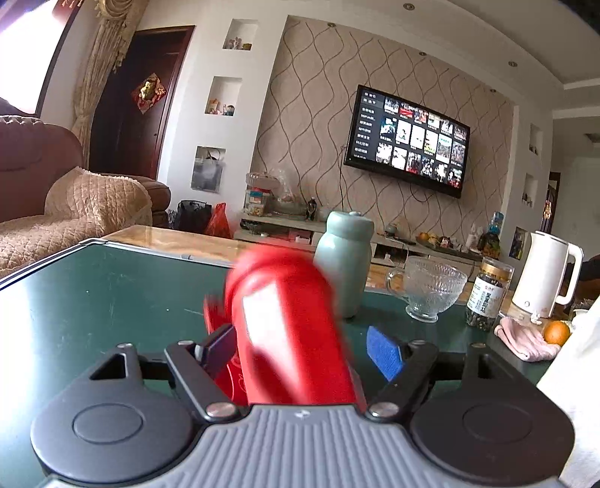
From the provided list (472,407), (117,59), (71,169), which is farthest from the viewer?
(117,59)

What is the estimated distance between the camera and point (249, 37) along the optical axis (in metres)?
1.752

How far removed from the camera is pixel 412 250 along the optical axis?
198.4 centimetres

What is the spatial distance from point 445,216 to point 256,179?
1.635m

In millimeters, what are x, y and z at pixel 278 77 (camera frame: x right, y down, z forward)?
(-199, -1504, 1916)

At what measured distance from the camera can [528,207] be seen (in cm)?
213.5

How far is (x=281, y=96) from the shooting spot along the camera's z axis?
1960 mm

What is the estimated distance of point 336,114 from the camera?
200.7cm

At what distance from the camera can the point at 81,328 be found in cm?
20.2

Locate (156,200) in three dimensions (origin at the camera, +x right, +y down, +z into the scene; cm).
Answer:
(-74.3, -31.1, 125.2)

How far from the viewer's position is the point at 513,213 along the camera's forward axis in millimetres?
2157

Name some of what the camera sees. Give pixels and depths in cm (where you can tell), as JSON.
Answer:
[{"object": "table", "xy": [94, 293], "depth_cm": 26.9}, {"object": "green bottle", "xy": [345, 263], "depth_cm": 34.8}, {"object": "red container", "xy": [289, 330]}]

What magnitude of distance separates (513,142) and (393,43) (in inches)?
58.63

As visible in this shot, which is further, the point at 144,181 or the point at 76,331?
the point at 144,181

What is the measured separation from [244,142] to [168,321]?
197.6 cm

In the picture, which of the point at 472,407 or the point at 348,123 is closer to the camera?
the point at 472,407

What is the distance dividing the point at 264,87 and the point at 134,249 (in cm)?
196.2

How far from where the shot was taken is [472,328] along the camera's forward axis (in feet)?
1.302
